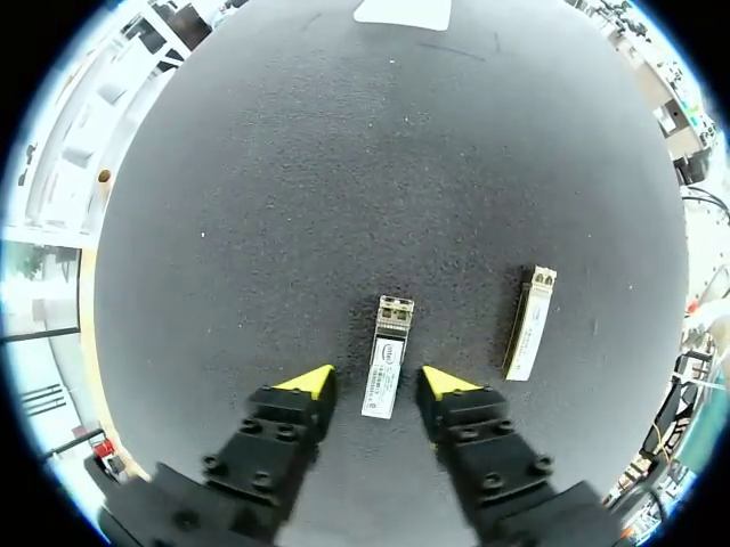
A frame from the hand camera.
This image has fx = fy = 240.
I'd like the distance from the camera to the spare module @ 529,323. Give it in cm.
about 9.5 cm

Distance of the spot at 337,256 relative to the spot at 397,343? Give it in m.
about 0.047 m

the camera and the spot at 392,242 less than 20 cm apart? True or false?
true

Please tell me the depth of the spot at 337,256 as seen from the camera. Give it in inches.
about 4.3 in

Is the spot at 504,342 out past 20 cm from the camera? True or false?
false

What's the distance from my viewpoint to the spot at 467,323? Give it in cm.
about 10.6 cm

